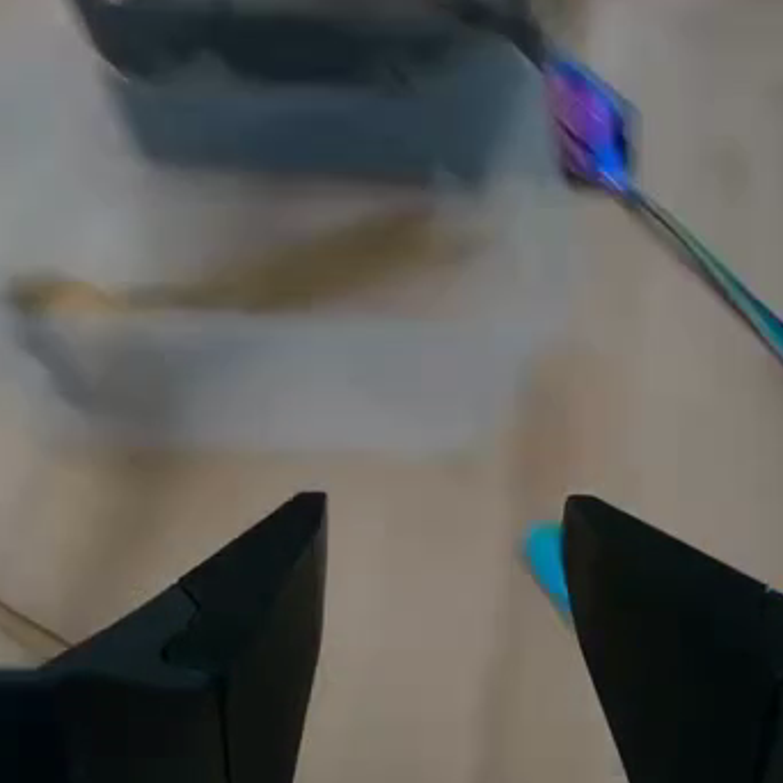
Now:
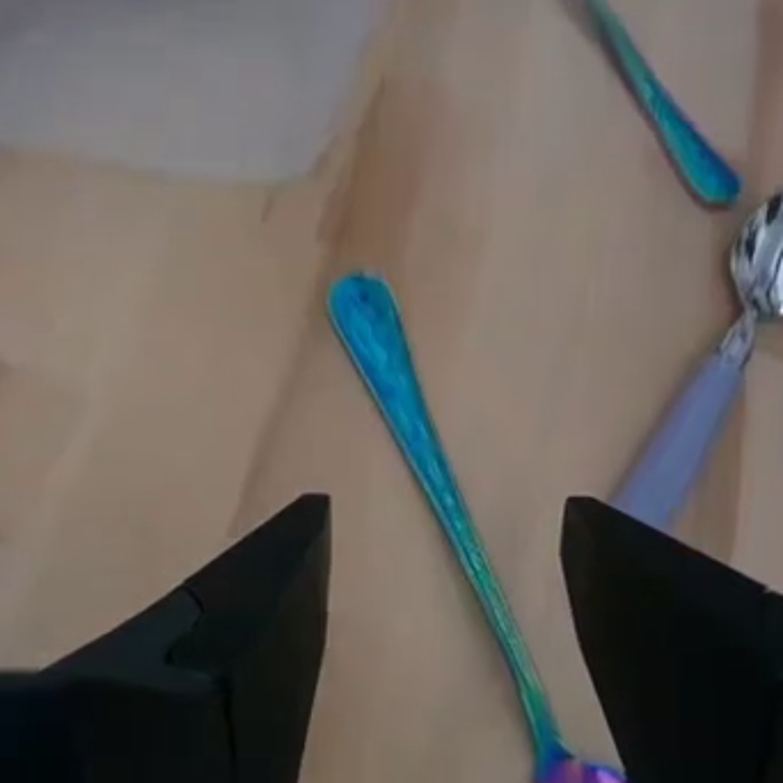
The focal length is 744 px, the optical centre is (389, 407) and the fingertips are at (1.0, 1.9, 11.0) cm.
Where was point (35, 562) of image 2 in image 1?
out of view
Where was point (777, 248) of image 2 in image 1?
out of view
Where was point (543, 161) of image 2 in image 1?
[678, 394]
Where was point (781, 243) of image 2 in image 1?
out of view
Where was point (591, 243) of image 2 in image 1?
[737, 465]
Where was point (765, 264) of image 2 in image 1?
out of view
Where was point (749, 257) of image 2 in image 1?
out of view
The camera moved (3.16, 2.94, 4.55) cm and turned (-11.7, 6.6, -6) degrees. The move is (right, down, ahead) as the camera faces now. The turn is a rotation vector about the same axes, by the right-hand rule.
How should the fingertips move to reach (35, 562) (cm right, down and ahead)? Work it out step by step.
In image 1: out of view, so can't triangulate
Estimated depth ≈ 17.5 cm
Right of the camera = (x - centre x) * depth / focal length = (35 - 389) * 17.5 / 744 = -8.3 cm
Down from the camera = (y - centre y) * depth / focal length = (562 - 407) * 17.5 / 744 = 3.6 cm
Offset = (right, down, depth) - fingertips = (-8.3, 3.6, 17.5) - (1.0, 1.9, 11.0) = (-9.3, 1.7, 6.5) cm
Between the fingers? no
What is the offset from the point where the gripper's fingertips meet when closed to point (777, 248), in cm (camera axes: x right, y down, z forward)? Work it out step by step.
In image 1: out of view, so can't triangulate
Estimated depth ≈ 24.0 cm
Right of the camera = (x - centre x) * depth / focal length = (777 - 389) * 24.0 / 744 = 12.5 cm
Down from the camera = (y - centre y) * depth / focal length = (248 - 407) * 24.0 / 744 = -5.1 cm
Offset = (right, down, depth) - fingertips = (12.5, -5.1, 24.0) - (1.0, 1.9, 11.0) = (11.5, -7.0, 13.0) cm
Between the fingers? no
